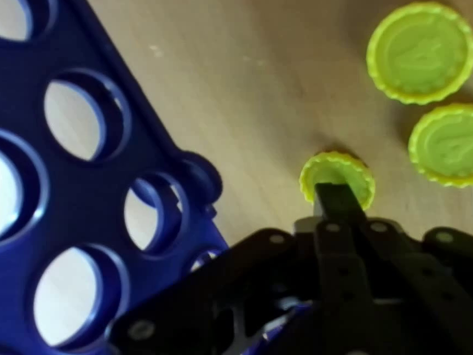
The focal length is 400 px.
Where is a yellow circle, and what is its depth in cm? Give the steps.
Pixel: (422, 46)
Edges: (382, 21), (460, 85)
Apparent size = sqrt((460 - 382)^2 + (85 - 21)^2) = 101 px
Physical size ≈ 3.1 cm
Depth = focal length * physical size / apparent size = 400 * 3.1 / 101 = 12.3 cm
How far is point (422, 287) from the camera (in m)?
0.092
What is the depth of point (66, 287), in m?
0.327
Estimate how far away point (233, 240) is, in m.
0.223
